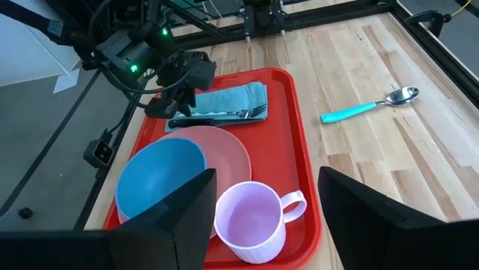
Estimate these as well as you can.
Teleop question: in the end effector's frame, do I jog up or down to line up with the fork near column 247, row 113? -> down
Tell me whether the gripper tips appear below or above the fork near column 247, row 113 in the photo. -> below
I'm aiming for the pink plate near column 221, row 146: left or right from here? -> left
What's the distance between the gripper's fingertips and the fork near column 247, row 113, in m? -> approximately 0.415 meters
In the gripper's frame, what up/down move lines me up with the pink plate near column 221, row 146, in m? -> 0.131 meters down
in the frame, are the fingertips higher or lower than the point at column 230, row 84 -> lower
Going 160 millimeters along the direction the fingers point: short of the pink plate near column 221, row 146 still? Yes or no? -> yes
